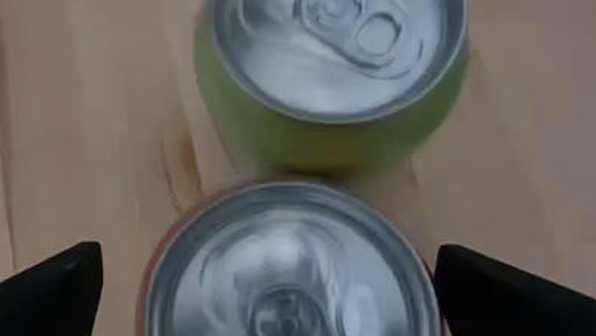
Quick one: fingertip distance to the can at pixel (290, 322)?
1.9 centimeters.

